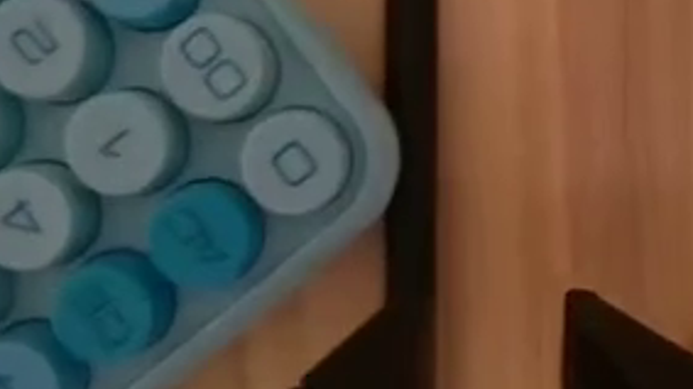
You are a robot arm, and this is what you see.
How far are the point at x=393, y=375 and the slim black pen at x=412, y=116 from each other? Around 7.7 cm.
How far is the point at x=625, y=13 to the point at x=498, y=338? Around 6.8 cm.
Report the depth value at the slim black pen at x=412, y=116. Around 14.7 cm.
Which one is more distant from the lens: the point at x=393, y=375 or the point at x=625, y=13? The point at x=625, y=13.
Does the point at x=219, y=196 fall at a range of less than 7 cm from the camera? No.
